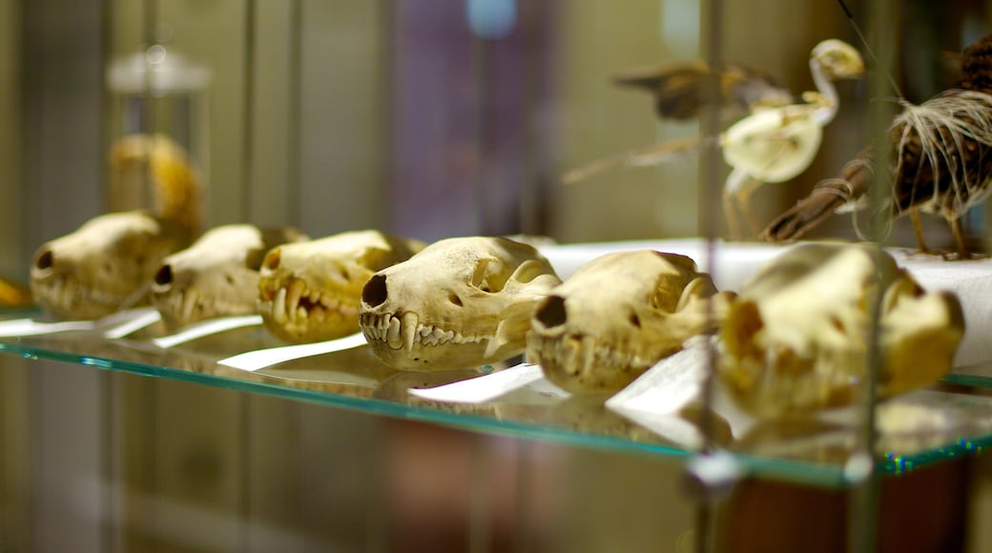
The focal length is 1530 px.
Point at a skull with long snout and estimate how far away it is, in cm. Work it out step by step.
Pixel: (832, 331)
Endpoints: (722, 347), (961, 311)
Apparent size = √((961 - 722)² + (347 - 311)²) = 242 px
Real size ≈ 10.8 cm
Distance = focal length · real size / apparent size = 1530 · 10.8 / 242 = 68.3 cm
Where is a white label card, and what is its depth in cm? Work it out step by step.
Pixel: (485, 384)
Endpoints: (410, 393), (543, 375)
Apparent size = √((543 - 410)² + (393 - 375)²) = 134 px
Real size ≈ 7.0 cm
Distance = focal length · real size / apparent size = 1530 · 7.0 / 134 = 79.9 cm
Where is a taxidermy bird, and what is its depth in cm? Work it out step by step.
Pixel: (762, 136)
Endpoints: (566, 181), (863, 71)
Apparent size = √((863 - 566)² + (181 - 71)²) = 317 px
Real size ≈ 18.8 cm
Distance = focal length · real size / apparent size = 1530 · 18.8 / 317 = 90.7 cm
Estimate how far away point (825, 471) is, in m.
0.643
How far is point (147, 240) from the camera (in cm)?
104.4
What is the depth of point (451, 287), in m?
0.825
